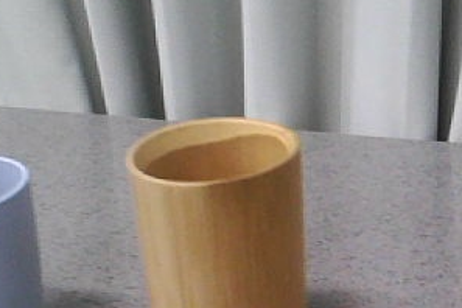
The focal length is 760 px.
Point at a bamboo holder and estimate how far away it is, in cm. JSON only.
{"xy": [245, 217], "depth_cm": 33.3}
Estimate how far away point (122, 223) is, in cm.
56.6
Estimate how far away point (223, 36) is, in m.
0.748
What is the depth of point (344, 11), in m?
0.693
